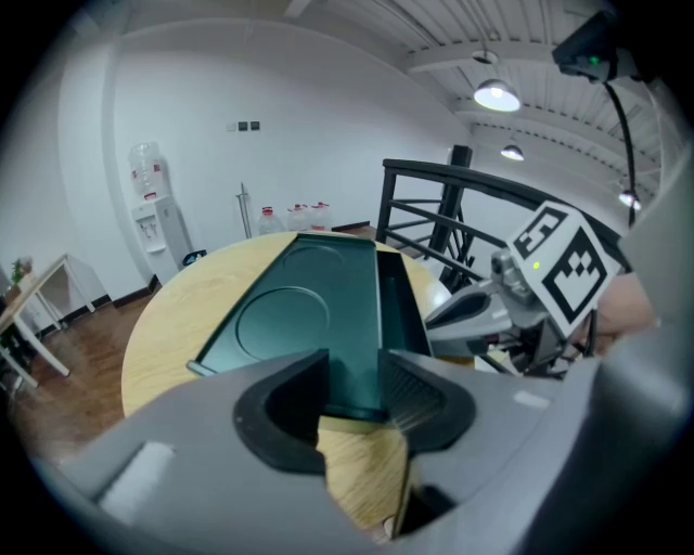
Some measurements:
So how far away from us is the spot at pixel x=414, y=184 in this picture (cm)?

Approx. 256.2cm

Is the spot at pixel x=480, y=262 further back in the scene than the spot at pixel x=233, y=350?

Yes

I want to know how far the spot at pixel x=368, y=274 is from the camera. (in cm)

Approx. 16.6cm

Estimate the camera's range to the spot at pixel x=328, y=176. (in cm)

Approx. 169.6cm

Distance of the spot at pixel x=233, y=350 relative to the spot at pixel x=414, y=184 (cm)?

Approx. 327.0cm

Which is nearest the camera out of the spot at pixel x=372, y=377 and the spot at pixel x=221, y=294?

The spot at pixel x=372, y=377

Length of the straight line joining the spot at pixel x=480, y=262 and the spot at pixel x=328, y=176 (cm)?

Approx. 438.7cm

